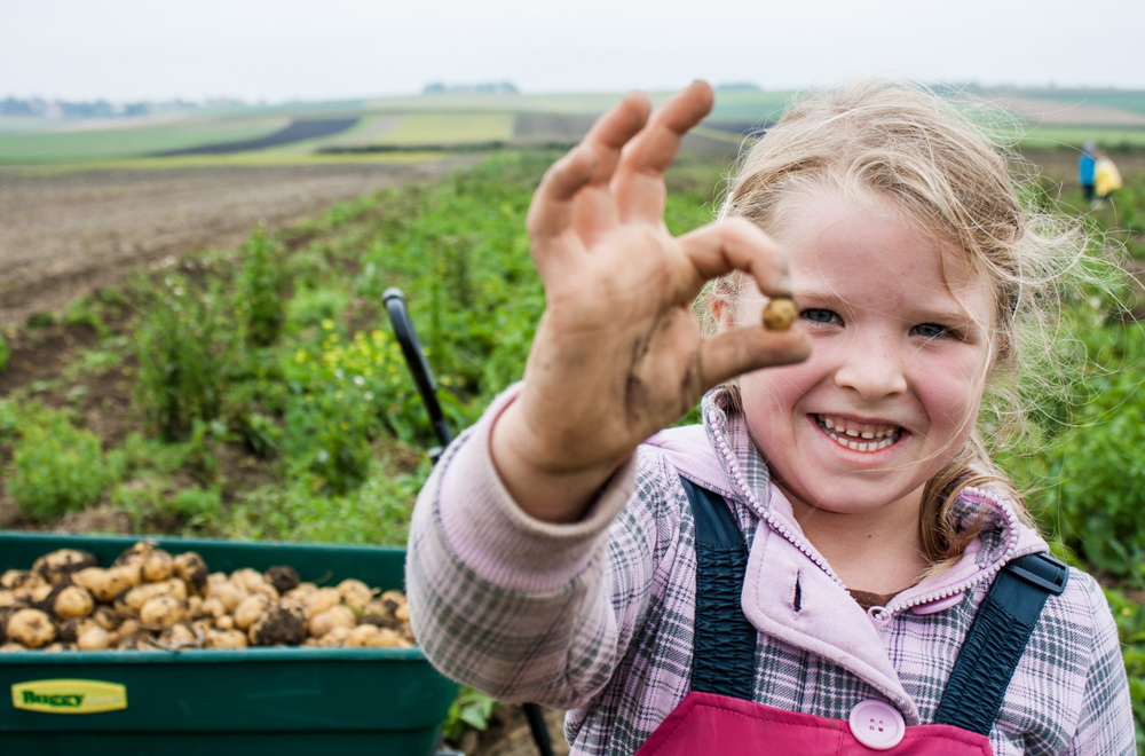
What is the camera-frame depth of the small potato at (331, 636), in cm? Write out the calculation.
Opposite edges: (316, 645), (351, 628)
Actual size parallel to the image plane: about 11.6 cm
Size in pixels = sqrt((351 - 316)^2 + (645 - 628)^2) = 39 px
Focal length: about 790 px
Depth = focal length * actual size / size in pixels = 790 * 11.6 / 39 = 235.0 cm
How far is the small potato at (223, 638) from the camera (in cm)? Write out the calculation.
Opposite edges: (204, 639), (247, 639)
Actual size parallel to the image plane: about 12.9 cm
Size in pixels = 247 - 204 = 43 px
Depth = focal length * actual size / size in pixels = 790 * 12.9 / 43 = 237.0 cm
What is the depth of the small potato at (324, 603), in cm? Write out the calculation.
Opposite edges: (303, 609), (338, 591)
Actual size parallel to the image plane: about 12.5 cm
Size in pixels = sqrt((338 - 303)^2 + (609 - 591)^2) = 39 px
Depth = focal length * actual size / size in pixels = 790 * 12.5 / 39 = 253.2 cm
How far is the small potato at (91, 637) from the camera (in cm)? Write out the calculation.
Opposite edges: (77, 638), (110, 638)
Actual size parallel to the image plane: about 9.9 cm
Size in pixels = 110 - 77 = 33 px
Depth = focal length * actual size / size in pixels = 790 * 9.9 / 33 = 237.0 cm
